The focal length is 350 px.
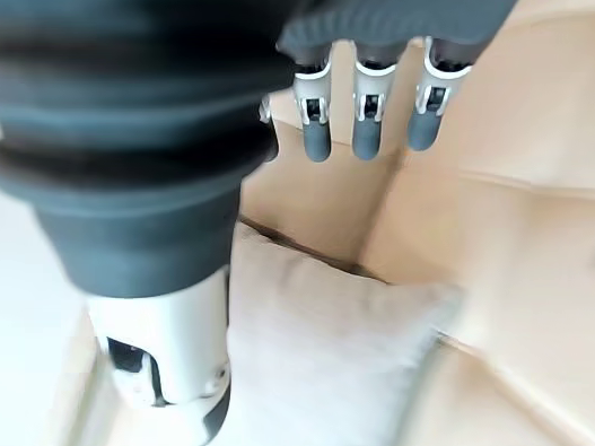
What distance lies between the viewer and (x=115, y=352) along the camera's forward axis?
7.6 centimetres

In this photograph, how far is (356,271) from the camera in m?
0.487

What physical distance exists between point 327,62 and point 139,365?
4.59 inches

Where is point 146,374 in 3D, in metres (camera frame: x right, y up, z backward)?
(-0.033, -0.033, -0.079)

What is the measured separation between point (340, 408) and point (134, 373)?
404 millimetres

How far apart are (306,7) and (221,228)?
0.044m

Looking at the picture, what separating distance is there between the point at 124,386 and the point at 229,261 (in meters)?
0.039

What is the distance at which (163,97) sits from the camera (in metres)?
0.047

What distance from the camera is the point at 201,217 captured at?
60 mm

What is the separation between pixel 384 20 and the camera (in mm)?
80

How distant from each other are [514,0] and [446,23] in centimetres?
1.4

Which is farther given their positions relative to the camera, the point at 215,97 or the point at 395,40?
the point at 395,40

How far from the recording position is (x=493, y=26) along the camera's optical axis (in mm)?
89

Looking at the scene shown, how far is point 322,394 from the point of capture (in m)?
0.442

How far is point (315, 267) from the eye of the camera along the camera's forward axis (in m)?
0.531

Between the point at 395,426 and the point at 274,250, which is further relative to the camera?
the point at 274,250

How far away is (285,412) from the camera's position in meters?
0.465

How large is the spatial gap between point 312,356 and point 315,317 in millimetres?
48

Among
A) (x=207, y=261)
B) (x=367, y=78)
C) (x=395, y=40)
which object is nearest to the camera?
(x=207, y=261)

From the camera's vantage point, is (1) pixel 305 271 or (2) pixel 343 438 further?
(1) pixel 305 271

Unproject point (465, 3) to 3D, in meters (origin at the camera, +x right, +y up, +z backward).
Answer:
(0.036, 0.047, -0.077)

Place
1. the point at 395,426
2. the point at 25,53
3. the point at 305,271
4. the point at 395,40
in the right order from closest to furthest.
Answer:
the point at 25,53, the point at 395,40, the point at 395,426, the point at 305,271

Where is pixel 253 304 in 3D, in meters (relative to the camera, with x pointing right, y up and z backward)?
(-0.067, -0.125, -0.544)
